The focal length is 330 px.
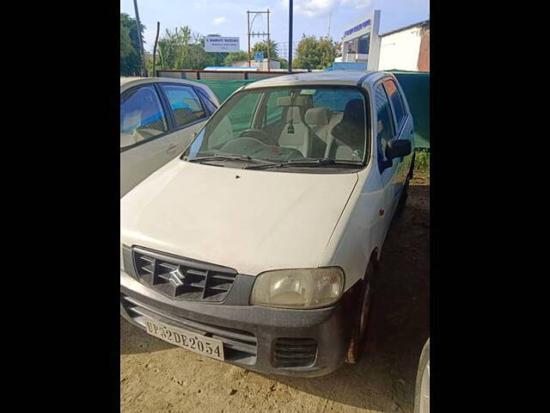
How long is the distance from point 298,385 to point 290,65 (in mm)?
10265

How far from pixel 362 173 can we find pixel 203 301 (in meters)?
1.21

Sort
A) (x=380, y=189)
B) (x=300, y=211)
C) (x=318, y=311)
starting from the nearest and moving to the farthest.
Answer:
(x=318, y=311), (x=300, y=211), (x=380, y=189)

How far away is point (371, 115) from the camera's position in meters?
2.43

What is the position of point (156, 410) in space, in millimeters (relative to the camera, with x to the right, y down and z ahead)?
(-624, 1078, 1760)

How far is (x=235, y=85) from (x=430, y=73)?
22.8ft

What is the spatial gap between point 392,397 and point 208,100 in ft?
12.6

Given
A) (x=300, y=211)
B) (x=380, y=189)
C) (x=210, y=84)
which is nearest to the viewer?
(x=300, y=211)

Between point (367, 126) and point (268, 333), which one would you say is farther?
point (367, 126)

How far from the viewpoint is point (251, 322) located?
1.50 meters

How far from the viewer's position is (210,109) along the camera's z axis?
14.1 feet

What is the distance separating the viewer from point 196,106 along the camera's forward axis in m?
4.06

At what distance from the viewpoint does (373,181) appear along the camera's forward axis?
6.84ft

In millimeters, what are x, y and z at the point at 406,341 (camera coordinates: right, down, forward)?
(851, 867, 2148)

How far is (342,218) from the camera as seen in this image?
1.69 meters

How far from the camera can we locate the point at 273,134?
268 centimetres

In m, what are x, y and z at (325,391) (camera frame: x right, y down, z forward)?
(0.27, 1.01, 1.82)

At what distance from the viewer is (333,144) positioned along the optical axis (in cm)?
240

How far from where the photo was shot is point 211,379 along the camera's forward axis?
192 centimetres

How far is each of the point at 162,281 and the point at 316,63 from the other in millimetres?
38107

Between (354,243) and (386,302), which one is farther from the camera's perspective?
(386,302)

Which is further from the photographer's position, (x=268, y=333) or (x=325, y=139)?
(x=325, y=139)

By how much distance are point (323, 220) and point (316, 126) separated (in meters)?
1.14
